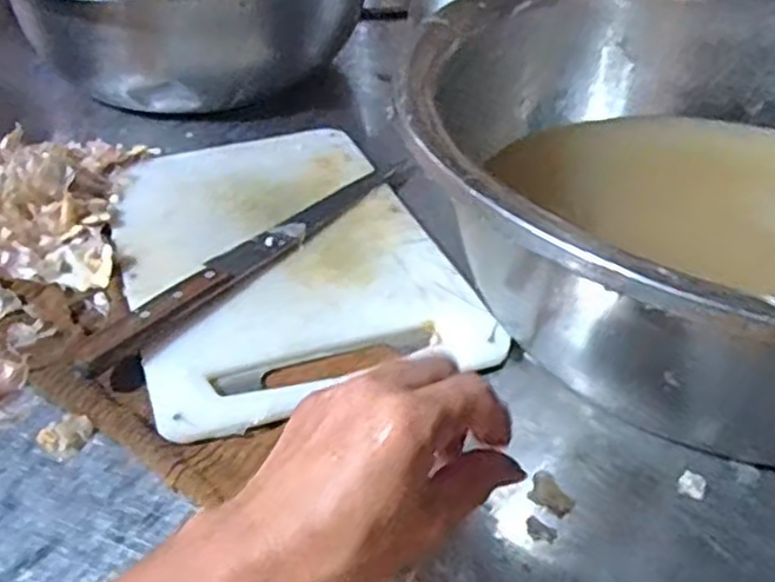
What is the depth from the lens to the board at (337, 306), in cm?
62.3
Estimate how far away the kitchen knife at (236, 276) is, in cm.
60.2
